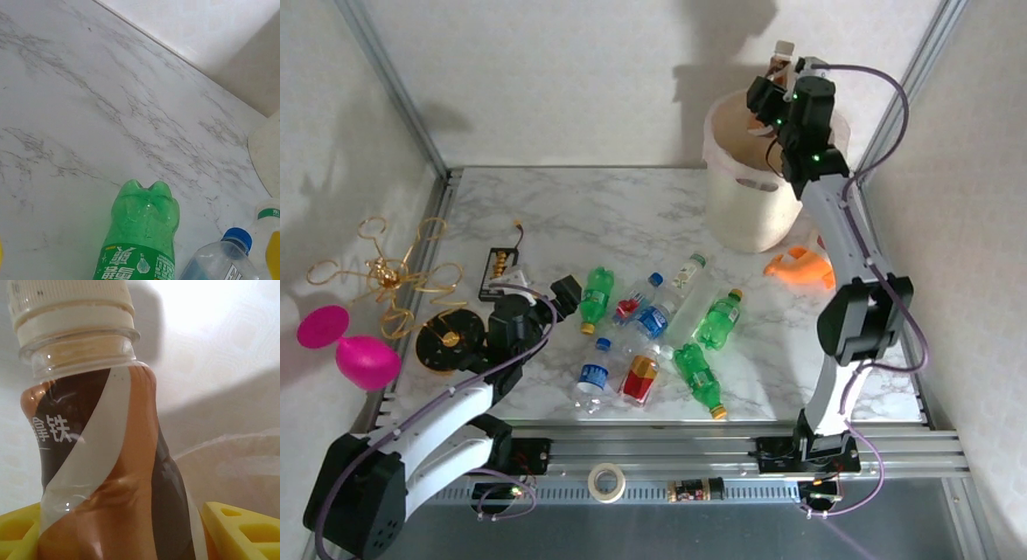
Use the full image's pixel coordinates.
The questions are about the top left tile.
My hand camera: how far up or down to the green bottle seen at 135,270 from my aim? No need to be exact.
3 inches down
